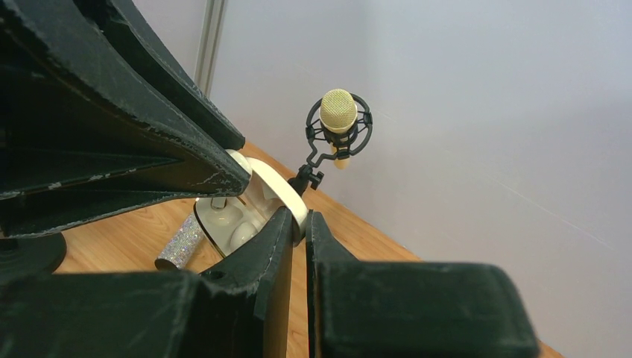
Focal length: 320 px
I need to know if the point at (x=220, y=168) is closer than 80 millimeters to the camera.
No
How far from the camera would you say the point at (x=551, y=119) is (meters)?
Estimated at 0.496 meters.
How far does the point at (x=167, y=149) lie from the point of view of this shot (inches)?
Somewhere near 3.9 inches.
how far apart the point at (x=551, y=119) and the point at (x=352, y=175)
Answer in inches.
About 14.4 inches, straight-line.
